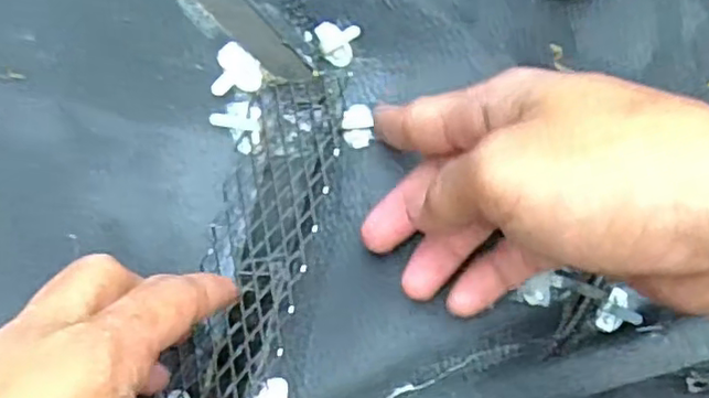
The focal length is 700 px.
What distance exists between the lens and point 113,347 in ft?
0.643

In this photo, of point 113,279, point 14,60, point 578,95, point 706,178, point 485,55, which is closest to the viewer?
point 706,178

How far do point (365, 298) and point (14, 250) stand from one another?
14.5 centimetres

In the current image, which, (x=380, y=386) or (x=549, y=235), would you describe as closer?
(x=549, y=235)

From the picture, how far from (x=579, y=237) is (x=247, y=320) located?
143mm

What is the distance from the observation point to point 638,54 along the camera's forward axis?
0.342m

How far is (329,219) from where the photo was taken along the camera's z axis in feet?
1.028

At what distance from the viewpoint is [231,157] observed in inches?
11.70

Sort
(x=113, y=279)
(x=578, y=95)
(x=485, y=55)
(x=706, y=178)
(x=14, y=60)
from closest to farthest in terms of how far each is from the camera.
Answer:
(x=706, y=178) < (x=578, y=95) < (x=113, y=279) < (x=14, y=60) < (x=485, y=55)

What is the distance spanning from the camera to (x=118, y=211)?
0.959ft

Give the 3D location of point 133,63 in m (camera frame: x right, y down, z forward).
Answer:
(-0.091, -0.056, 0.292)

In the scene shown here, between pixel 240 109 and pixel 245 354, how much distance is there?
101 mm

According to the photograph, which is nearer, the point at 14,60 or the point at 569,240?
the point at 569,240

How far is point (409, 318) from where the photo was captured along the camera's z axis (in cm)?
29.3

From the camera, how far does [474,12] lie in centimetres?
32.2

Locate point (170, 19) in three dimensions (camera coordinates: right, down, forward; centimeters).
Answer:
(-7.6, -7.4, 29.0)

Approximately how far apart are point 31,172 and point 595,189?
0.221 m

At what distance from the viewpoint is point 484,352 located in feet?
0.970

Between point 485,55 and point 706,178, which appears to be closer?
point 706,178

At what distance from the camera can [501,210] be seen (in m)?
0.203

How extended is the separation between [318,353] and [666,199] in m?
0.162

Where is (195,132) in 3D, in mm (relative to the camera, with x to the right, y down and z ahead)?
(-67, -28, 297)

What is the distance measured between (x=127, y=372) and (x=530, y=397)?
6.95 inches
